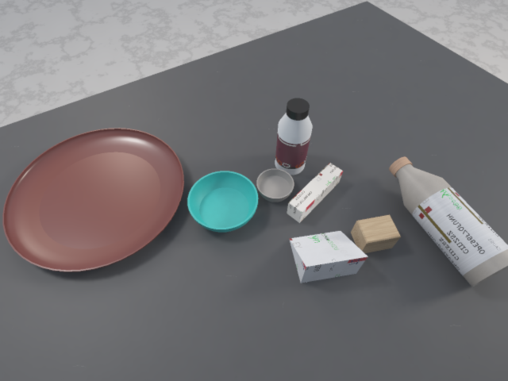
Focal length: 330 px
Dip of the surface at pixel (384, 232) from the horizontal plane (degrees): 0
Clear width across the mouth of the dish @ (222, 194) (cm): 9.3
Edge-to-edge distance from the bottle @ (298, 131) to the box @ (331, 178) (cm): 3.2
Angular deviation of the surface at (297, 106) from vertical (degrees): 90
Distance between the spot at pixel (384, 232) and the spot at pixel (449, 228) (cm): 7.7
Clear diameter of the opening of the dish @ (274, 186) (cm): 5.2
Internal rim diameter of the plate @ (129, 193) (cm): 24.7
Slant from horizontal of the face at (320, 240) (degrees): 40
